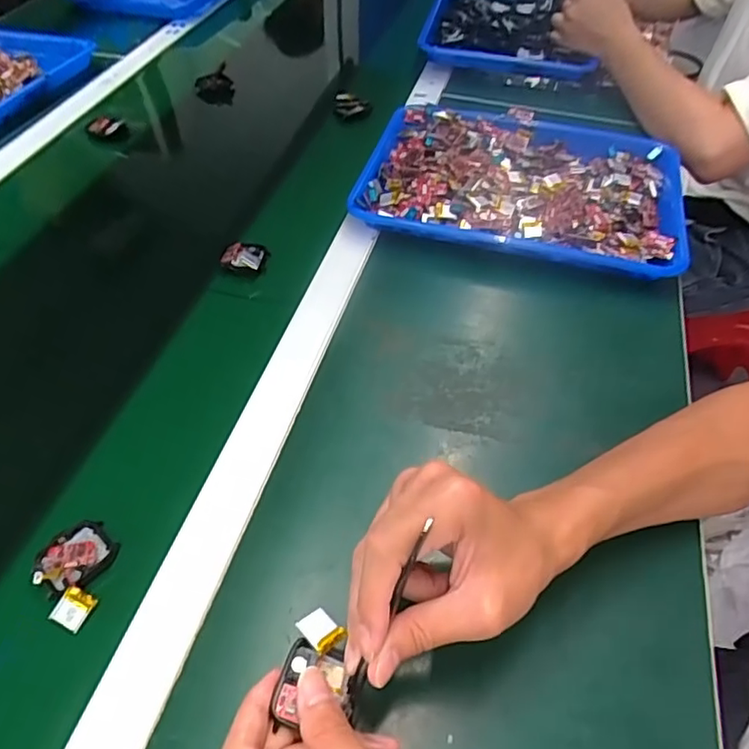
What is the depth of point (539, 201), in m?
0.626
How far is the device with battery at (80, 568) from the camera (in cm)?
37.6
